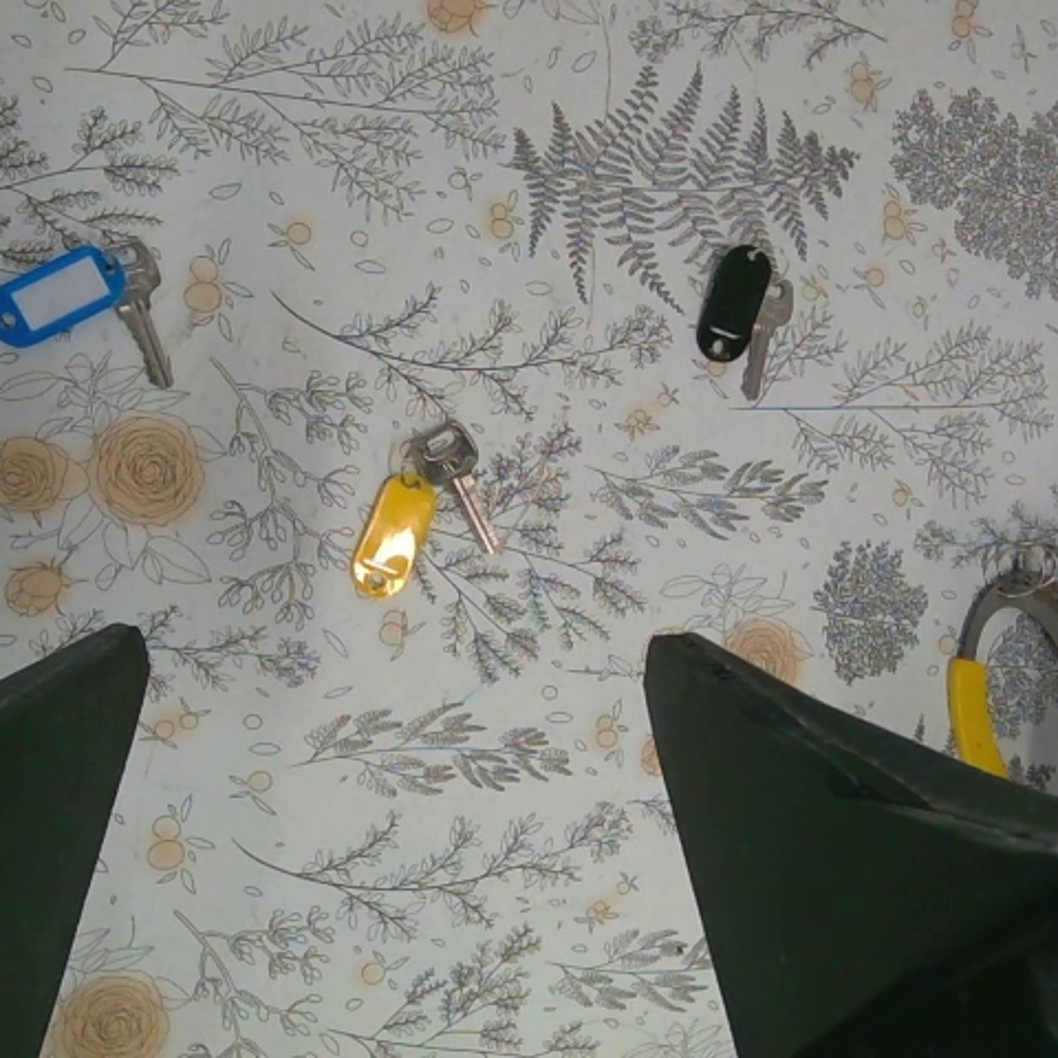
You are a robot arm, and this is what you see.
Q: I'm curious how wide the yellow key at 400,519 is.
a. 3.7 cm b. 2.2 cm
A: b.
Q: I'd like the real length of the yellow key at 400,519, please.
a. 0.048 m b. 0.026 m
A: a.
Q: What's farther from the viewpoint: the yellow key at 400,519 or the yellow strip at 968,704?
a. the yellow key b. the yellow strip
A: b.
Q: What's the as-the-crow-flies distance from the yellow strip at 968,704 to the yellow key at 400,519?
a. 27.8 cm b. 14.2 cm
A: a.
